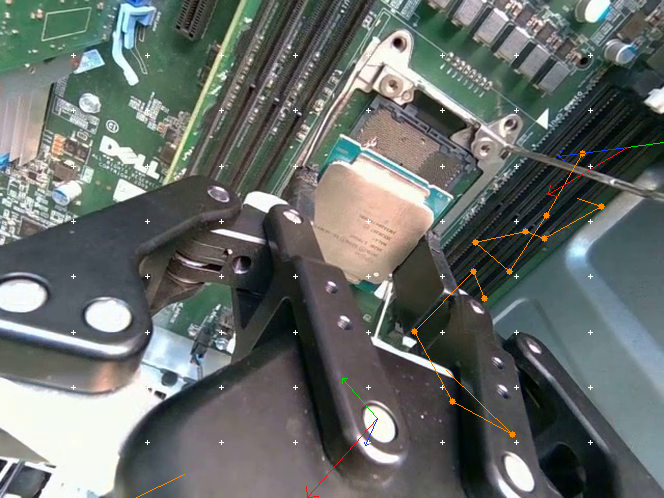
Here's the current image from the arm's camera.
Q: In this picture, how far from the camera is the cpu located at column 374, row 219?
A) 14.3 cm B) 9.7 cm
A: A)
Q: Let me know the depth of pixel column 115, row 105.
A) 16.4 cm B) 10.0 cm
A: A)
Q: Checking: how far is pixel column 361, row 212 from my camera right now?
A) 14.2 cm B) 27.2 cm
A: A)
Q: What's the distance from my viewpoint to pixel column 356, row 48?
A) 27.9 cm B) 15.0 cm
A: B)
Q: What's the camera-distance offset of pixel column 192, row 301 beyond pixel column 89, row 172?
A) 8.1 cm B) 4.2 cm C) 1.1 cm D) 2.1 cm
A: B)
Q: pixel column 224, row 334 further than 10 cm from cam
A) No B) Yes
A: B)
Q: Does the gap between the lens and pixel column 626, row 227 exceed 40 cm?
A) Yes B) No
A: B)
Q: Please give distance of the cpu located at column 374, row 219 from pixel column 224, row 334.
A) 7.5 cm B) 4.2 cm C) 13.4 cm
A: C)
